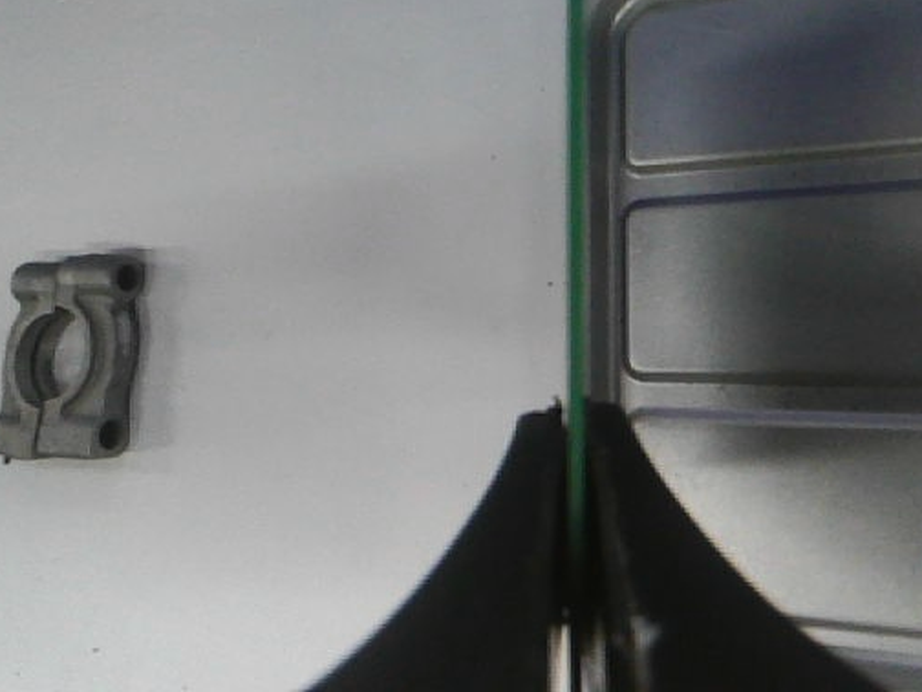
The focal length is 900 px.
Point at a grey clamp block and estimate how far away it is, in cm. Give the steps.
Position in the image: (64, 357)
Endpoints: (56, 457), (82, 255)
Apparent size = sqrt((82 - 56)^2 + (457 - 255)^2) = 204 px
Actual size: about 5.3 cm
Distance from the camera = focal length * actual size / apparent size = 900 * 5.3 / 204 = 23.4 cm
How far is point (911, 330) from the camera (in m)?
0.173
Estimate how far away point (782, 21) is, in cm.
19.2
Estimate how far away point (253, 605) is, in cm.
22.1
